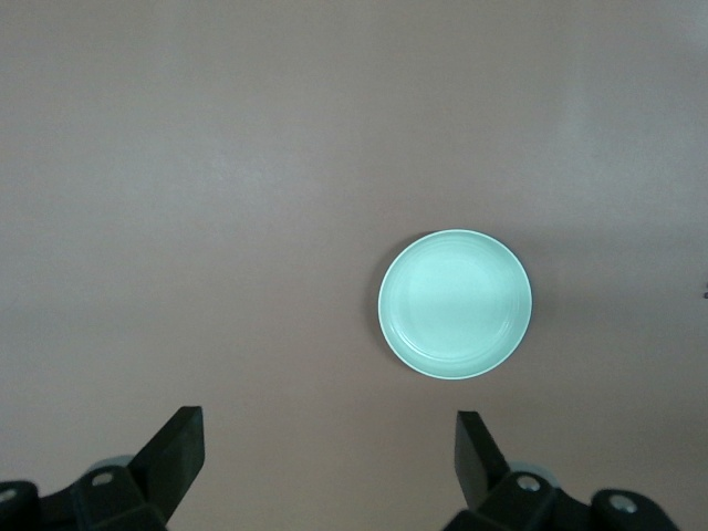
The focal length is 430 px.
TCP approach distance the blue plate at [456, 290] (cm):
41.2
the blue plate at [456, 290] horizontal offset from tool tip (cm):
14.2 right
